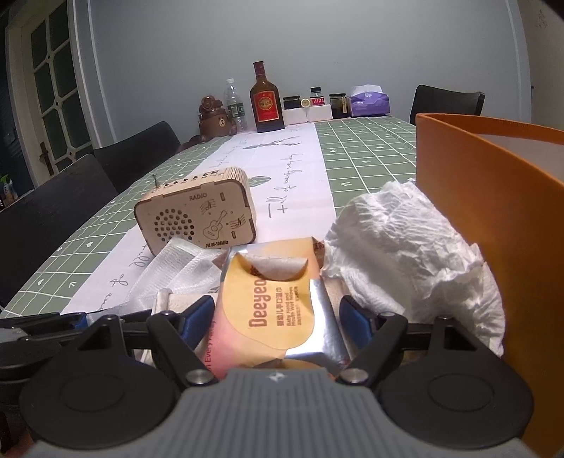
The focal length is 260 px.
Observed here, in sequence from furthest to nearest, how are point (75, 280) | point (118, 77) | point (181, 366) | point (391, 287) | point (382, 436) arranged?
point (118, 77)
point (75, 280)
point (391, 287)
point (181, 366)
point (382, 436)

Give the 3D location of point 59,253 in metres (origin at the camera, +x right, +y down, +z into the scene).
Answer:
(-0.383, 0.028, 0.345)

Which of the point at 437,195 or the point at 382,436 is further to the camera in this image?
the point at 437,195

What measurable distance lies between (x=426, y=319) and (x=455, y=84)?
1234mm

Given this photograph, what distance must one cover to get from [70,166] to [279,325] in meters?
0.63

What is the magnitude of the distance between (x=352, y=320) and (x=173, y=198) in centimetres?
19.1

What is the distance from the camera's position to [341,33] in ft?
2.56

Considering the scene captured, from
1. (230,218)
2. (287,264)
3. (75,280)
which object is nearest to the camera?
(287,264)

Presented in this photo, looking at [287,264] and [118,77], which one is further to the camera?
[118,77]

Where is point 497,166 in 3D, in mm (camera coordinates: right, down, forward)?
(90, -29, 77)

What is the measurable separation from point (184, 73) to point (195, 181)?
0.98 meters

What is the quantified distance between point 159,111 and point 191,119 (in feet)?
0.55

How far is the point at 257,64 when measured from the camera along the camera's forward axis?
746mm

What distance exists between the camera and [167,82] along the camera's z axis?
0.93 meters

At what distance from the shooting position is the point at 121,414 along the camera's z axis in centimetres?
3.8

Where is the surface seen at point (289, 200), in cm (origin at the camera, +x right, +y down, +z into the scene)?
(1.5, -4.6, 33.7)

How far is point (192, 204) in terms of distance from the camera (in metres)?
0.23

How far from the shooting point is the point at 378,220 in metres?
0.11

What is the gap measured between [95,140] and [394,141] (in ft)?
4.48

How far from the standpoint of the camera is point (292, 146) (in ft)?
1.98

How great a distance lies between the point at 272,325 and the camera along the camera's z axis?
12.0 centimetres

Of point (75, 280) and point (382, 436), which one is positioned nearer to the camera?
point (382, 436)

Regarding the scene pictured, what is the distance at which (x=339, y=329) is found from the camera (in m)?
0.12
